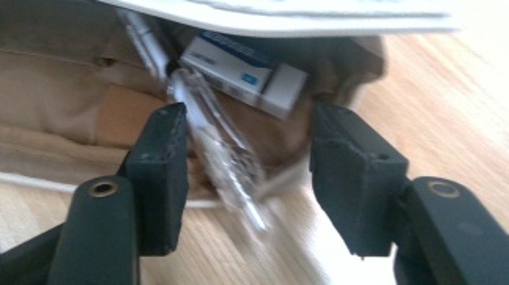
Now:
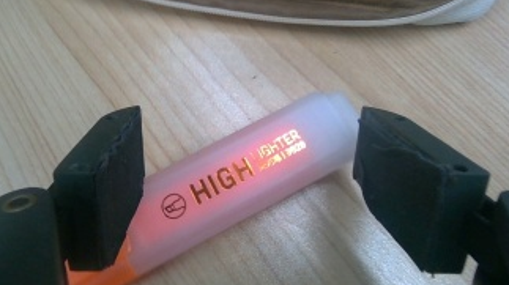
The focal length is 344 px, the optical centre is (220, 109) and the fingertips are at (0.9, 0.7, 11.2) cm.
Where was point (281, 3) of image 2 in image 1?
[86, 170]
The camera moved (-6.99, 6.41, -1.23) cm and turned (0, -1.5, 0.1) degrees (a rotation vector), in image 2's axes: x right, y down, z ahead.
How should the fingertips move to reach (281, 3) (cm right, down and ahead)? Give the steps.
Same point in image 1: (86, 170)
Lens distortion: small
With the camera's turn undone = (86, 170) rotated by (0, 1.5, -0.1) degrees = (96, 170)
Disparity in x = 96 - 281 = -185 px
Pixels from centre = 96 - 220 = -124 px
Depth = (focal length * move right - pixels from centre * move ahead) / disparity = (344 * (-6.99) - (-124) * (-1.23)) / (-185) = (-2404.56 - 152.52) / (-185) = -2557.08 / (-185) = 13.8 cm
Right of the camera = (x - centre x) * depth / focal length = (281 - 220) * 13.8 / 344 = 2.4 cm
Down from the camera = (y - centre y) * depth / focal length = (3 - 109) * 13.8 / 344 = -4.3 cm
From the fingertips = (right, down, depth) - fingertips = (2.4, -4.3, 13.8) - (0.9, 0.7, 11.2) = (1.5, -5.0, 2.6) cm
Between the fingers? no
